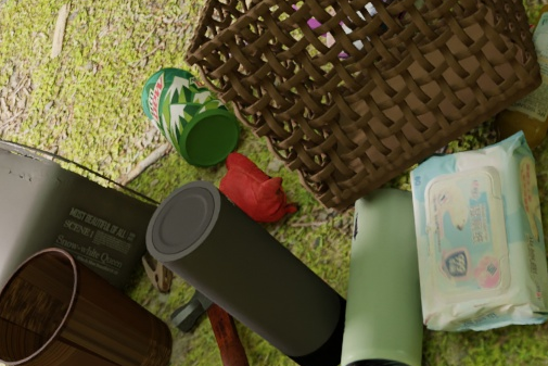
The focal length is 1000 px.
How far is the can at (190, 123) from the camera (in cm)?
127.6
